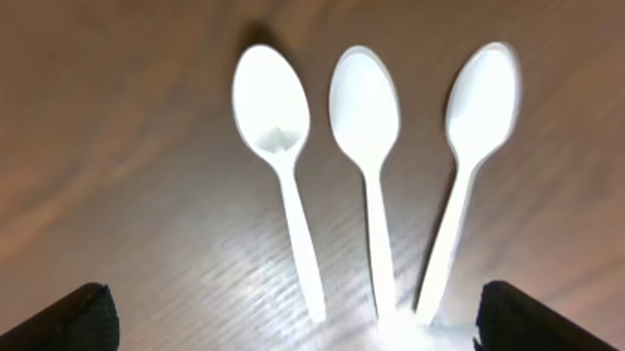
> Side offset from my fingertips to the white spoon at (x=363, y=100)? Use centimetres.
3.9 cm right
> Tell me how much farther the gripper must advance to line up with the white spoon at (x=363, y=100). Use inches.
6.9 in
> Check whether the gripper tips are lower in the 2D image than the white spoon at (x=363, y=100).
yes
